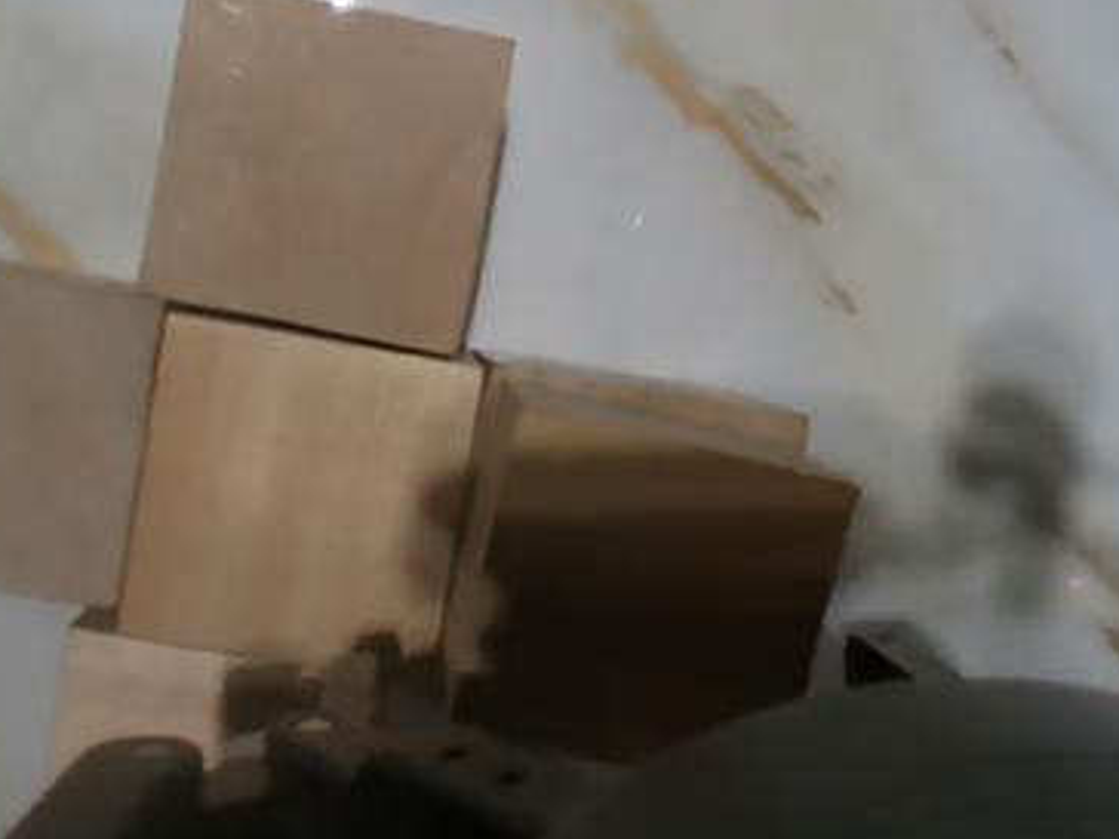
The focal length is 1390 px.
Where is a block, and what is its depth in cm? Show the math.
Location: (339, 106)
Edge pixels: (166, 134), (491, 199)
Span in pixels = √((491 - 166)² + (199 - 134)²) = 331 px
True span ≈ 5.8 cm
Distance = focal length · true span / span in pixels = 1390 · 5.8 / 331 = 24.4 cm
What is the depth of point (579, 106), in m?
0.303
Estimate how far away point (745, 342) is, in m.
0.307
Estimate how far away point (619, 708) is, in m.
0.194
